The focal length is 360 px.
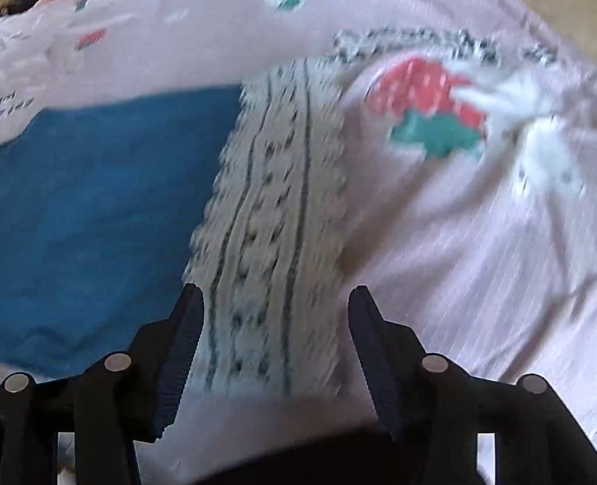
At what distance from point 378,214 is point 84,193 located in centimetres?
18.6

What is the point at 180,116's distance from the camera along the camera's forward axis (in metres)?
0.231

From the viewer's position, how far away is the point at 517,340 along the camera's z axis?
0.445ft

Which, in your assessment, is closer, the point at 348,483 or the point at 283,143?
the point at 348,483

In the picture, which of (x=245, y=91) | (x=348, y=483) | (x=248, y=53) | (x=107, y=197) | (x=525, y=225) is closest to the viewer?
(x=348, y=483)

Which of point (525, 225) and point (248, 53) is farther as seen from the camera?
point (248, 53)

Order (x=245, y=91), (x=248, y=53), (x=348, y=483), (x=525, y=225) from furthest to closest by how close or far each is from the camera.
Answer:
(x=248, y=53) → (x=245, y=91) → (x=525, y=225) → (x=348, y=483)

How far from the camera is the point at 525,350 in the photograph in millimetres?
132

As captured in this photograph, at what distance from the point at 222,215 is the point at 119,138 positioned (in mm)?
127

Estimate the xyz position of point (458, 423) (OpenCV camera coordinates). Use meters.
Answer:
(0.031, 0.036, 0.058)

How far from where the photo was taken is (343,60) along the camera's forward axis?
0.813ft

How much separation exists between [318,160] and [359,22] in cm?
20.1

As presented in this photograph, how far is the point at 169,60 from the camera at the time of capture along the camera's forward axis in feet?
1.021

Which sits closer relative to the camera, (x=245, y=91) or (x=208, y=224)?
(x=208, y=224)

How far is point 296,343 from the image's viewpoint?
0.461 feet

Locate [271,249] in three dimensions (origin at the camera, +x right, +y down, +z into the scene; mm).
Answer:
(-12, 3, 159)

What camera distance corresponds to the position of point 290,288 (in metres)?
0.150

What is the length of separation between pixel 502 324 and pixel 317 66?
0.179 m

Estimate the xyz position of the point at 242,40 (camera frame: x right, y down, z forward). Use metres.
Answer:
(-0.053, -0.198, 0.308)

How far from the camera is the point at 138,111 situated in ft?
0.809

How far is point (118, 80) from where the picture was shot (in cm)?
30.9

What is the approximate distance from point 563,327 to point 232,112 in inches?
9.01

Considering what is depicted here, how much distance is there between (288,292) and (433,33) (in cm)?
26.7
